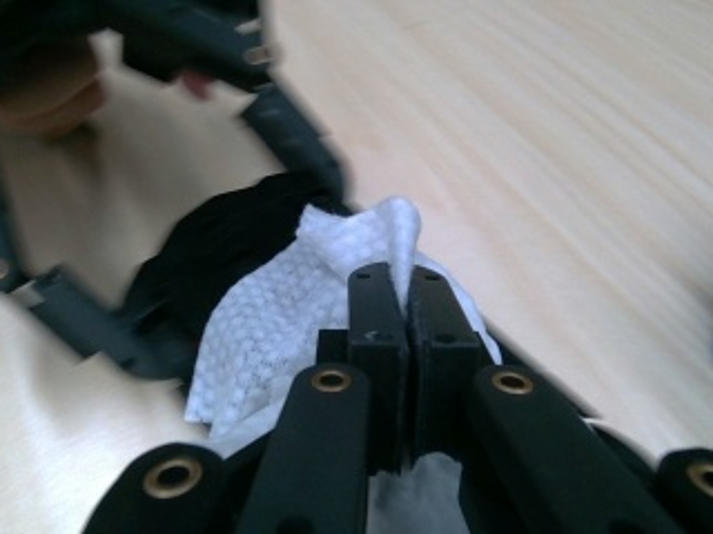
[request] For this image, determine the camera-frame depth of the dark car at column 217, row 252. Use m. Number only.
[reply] 0.14
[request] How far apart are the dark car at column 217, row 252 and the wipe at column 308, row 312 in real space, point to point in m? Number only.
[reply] 0.05
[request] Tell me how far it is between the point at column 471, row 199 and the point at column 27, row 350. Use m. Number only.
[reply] 0.16
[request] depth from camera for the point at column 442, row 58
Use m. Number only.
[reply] 0.24
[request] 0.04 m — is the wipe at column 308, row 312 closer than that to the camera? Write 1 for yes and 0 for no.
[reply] 0
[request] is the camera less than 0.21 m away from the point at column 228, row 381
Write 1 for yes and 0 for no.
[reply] 1
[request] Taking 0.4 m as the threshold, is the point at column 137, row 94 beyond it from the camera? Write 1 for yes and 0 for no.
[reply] 0
